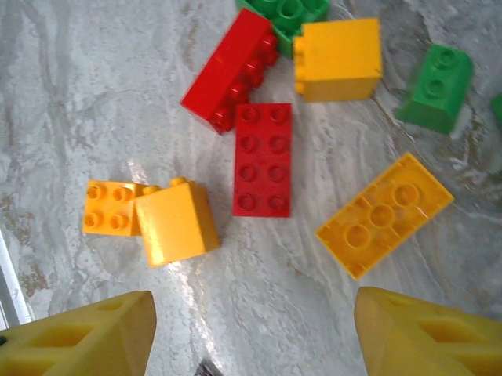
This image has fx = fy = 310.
Input: If the arm adds an item to the left end of the row formed by the long red brick at (x=230, y=70) and the upside-down orange brick at (x=384, y=216), which one does it go next to, the long red brick at (x=230, y=70) or the upside-down orange brick at (x=384, y=216)?
Output: the long red brick
Input: A hand sweeping in sideways from the right side of the frame would come level with which one first, the small orange brick at (x=108, y=207) or the upside-down orange brick at (x=384, y=216)?
Output: the upside-down orange brick
Input: To push the green brick at (x=435, y=87) toward the flat red brick at (x=263, y=159), should I put my hand on the left or right side of the green brick at (x=435, y=87), as seen from the camera?
Output: right
Input: Which side of the small orange brick at (x=108, y=207) do I nudge, left or right, so it ends up closer to the middle of the image?
Output: left
Input: Nudging the green brick at (x=435, y=87) so it sits further from the image's vertical centre line means moving it which way, right or left?
Output: right
